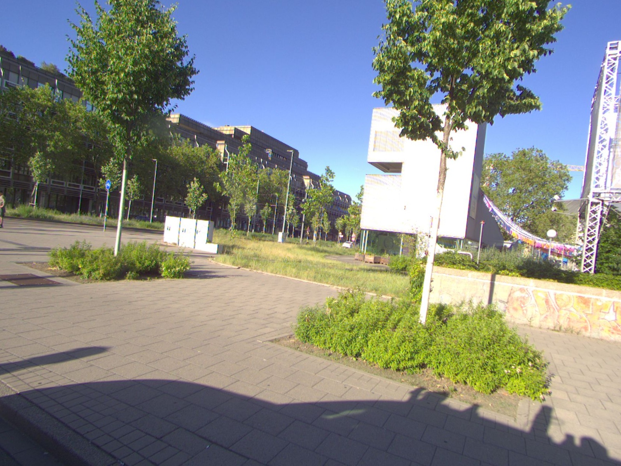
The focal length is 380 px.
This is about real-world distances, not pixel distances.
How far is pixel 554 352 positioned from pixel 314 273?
266 inches

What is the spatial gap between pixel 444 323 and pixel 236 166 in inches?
899

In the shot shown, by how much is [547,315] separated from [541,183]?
63919mm

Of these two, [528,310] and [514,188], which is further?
[514,188]

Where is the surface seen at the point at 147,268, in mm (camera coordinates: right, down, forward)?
(-3631, 760, 8694)

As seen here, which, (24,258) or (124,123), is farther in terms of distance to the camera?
(24,258)

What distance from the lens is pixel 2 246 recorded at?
11.9m

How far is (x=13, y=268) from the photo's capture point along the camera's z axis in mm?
8121

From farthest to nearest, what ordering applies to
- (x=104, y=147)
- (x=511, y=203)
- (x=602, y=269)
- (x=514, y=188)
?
(x=514, y=188) > (x=511, y=203) > (x=104, y=147) > (x=602, y=269)

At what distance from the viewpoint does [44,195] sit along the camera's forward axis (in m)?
63.0

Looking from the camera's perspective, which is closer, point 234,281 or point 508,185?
point 234,281

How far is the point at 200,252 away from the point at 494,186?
243 ft

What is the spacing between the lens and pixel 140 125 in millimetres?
9114

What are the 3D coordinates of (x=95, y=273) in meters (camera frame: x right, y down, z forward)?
(-4.22, 0.77, 7.68)

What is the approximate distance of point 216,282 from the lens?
874 centimetres

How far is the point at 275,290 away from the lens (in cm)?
854

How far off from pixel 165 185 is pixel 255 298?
6813 centimetres

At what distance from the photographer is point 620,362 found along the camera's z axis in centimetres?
552

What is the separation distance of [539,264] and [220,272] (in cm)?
1224

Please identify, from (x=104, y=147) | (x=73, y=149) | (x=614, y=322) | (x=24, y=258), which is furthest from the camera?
(x=104, y=147)

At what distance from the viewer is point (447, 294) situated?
340 inches

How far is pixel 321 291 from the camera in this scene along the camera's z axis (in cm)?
918

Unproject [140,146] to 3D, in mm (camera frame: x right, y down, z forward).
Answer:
(-3955, -1939, 9155)
